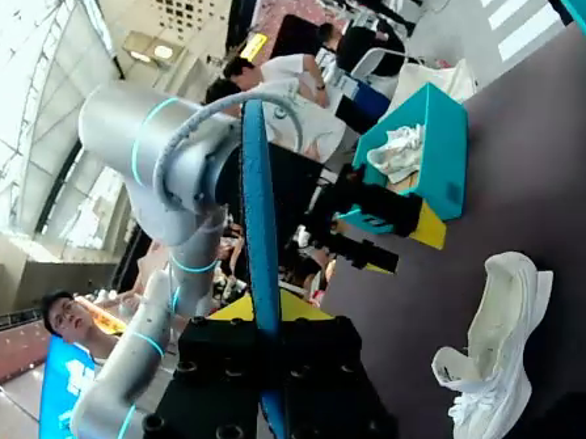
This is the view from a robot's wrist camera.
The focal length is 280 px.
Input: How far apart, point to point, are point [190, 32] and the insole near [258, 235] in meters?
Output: 7.73 meters
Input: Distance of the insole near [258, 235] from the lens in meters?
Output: 0.09 meters
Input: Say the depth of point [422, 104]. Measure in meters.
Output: 0.62 meters
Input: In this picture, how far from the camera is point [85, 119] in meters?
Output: 0.23 meters
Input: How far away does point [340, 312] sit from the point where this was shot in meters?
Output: 0.85 meters
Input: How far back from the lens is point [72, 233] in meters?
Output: 5.04 meters
